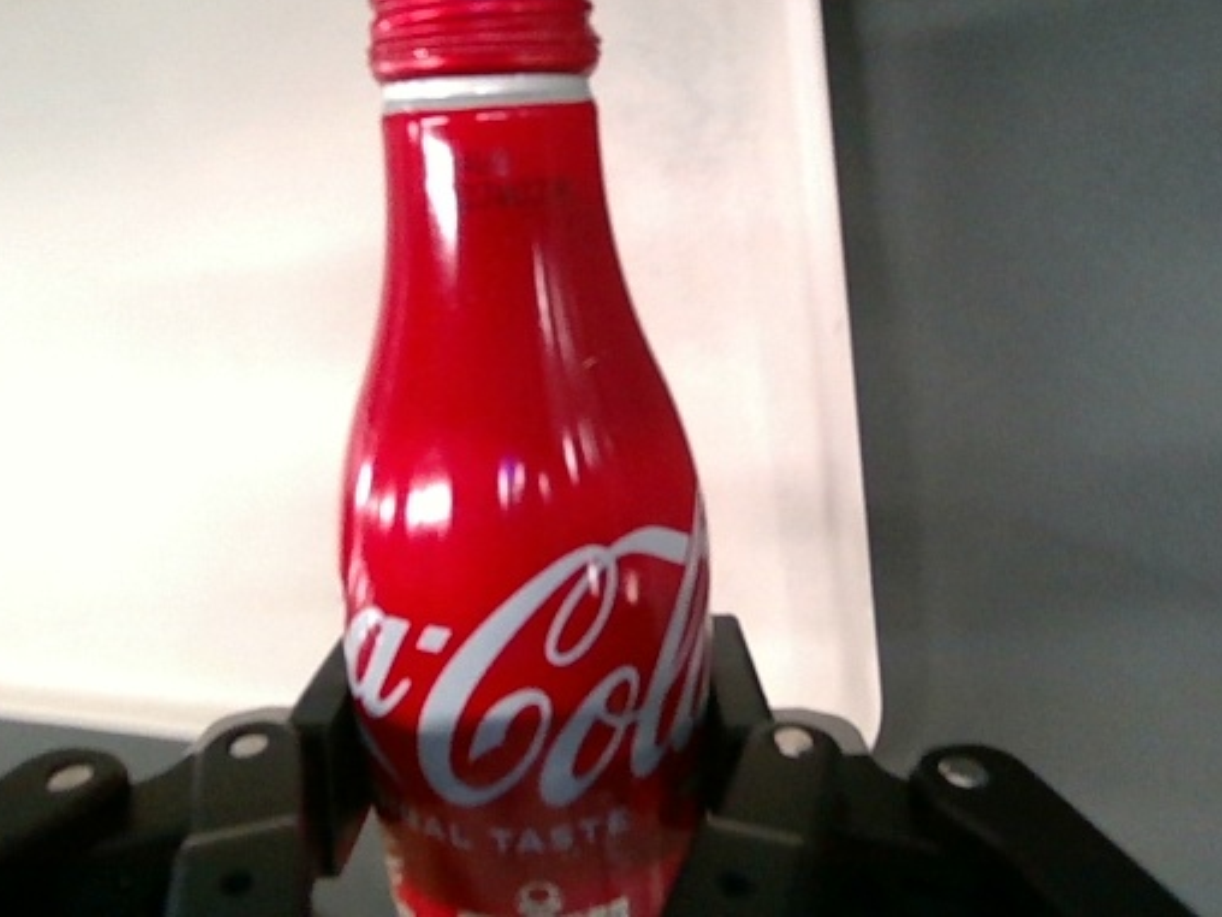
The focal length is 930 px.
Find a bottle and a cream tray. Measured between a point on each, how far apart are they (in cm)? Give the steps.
Bottle: pixel (520, 487), depth: about 10.5 cm
Cream tray: pixel (104, 292), depth: about 29.5 cm
Difference across the image: about 15.1 cm
Depth difference = 29.5 - 10.5 = 19.0 cm
Straight-line distance = sqrt(difference across the image^2 + depth difference^2) = sqrt(15.1^2 + 19.0^2) = 24.3 cm
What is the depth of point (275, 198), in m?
0.27
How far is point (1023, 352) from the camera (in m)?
0.22
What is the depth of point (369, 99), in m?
0.25
